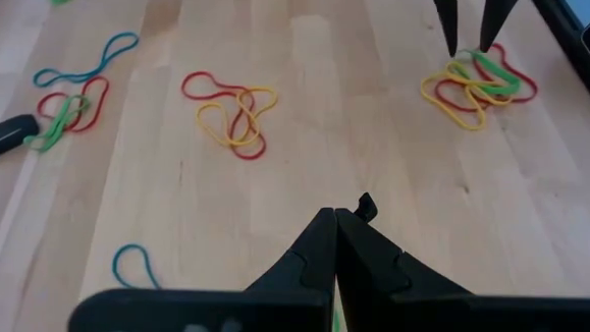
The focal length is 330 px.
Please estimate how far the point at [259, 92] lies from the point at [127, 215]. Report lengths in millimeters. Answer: 174
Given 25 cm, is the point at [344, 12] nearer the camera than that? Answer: No
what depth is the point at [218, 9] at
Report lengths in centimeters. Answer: 41.7
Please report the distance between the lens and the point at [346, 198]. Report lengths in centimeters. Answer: 28.3
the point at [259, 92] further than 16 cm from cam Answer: Yes
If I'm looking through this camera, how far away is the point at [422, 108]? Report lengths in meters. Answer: 0.320
